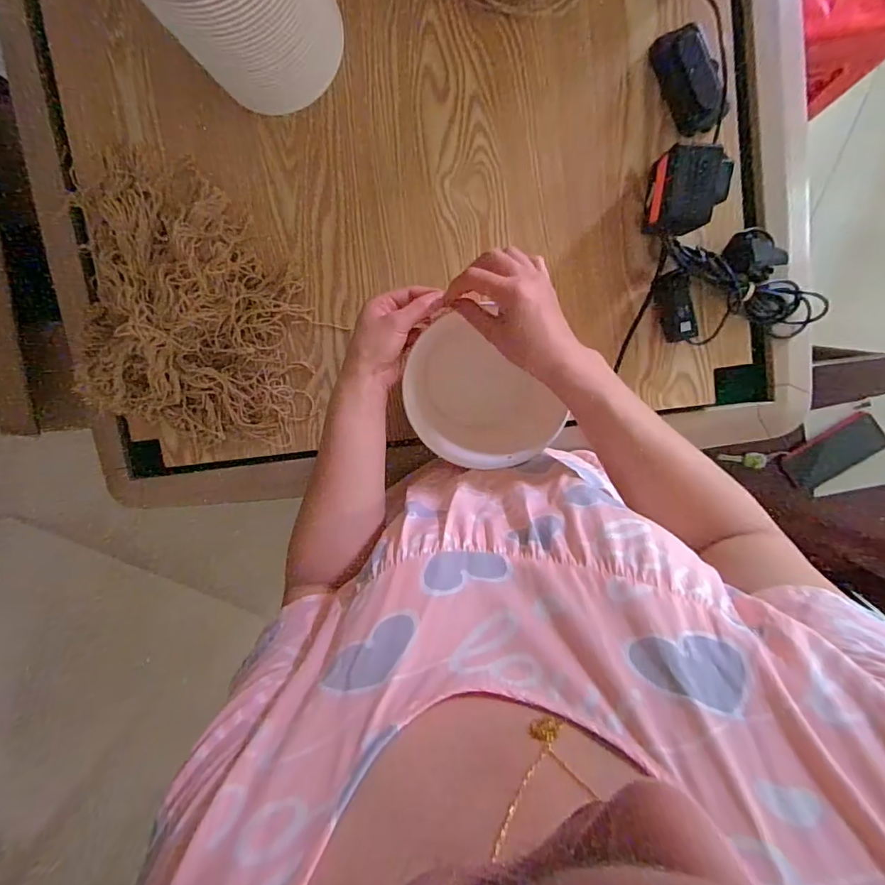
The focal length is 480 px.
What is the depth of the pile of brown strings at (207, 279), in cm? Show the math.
Opposite edges: (194, 169), (196, 444)
Actual span ~ 34.0 cm
Apparent span = sqrt((196 - 194)**2 + (444 - 169)**2) = 275 px
Depth = focal length * actual span / apparent span = 480 * 34.0 / 275 = 59.3 cm
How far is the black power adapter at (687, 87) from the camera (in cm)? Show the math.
Opposite edges: (669, 31), (710, 131)
Actual span ~ 11.7 cm
Apparent span = sqrt((710 - 669)**2 + (131 - 31)**2) = 108 px
Depth = focal length * actual span / apparent span = 480 * 11.7 / 108 = 52.0 cm
